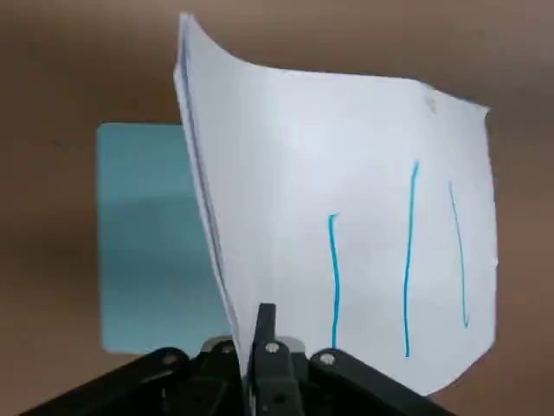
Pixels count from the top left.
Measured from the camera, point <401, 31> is 29.9 centimetres away.
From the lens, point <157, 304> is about 32.6 centimetres away.
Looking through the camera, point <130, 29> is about 29.8 centimetres away.
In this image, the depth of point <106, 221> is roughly 31.7 centimetres.
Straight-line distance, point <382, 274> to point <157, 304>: 21.4 centimetres.
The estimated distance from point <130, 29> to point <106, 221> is 17.6 centimetres.
